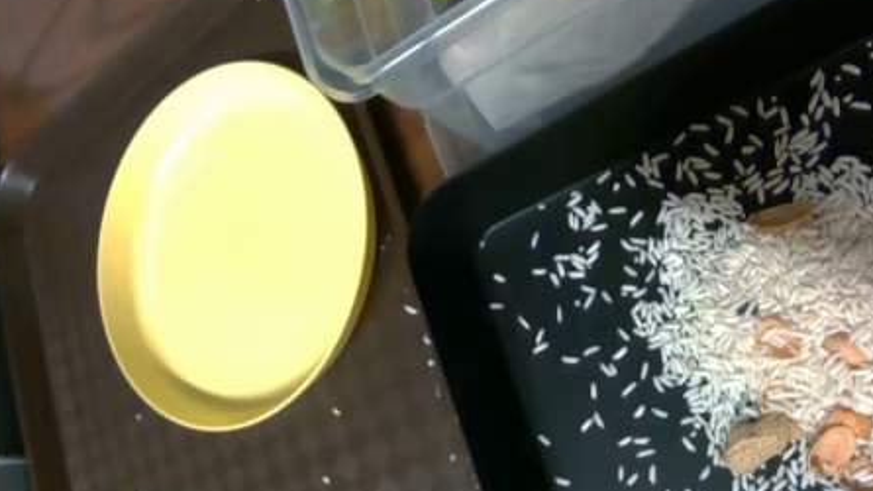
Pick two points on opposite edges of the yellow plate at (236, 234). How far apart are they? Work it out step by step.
Real span ≈ 18.1 cm
Opposite edges: (235, 63), (235, 427)
Apparent span = 427 - 63 = 364 px
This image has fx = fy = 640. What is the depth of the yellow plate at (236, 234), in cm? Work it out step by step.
Depth = focal length × real span / apparent span = 640 × 18.1 / 364 = 31.8 cm
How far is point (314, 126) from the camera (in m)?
0.305
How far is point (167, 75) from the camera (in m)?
0.368
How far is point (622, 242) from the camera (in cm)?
24.4
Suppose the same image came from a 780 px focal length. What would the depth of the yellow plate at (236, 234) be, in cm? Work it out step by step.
Depth = focal length × real span / apparent span = 780 × 18.1 / 364 = 38.8 cm
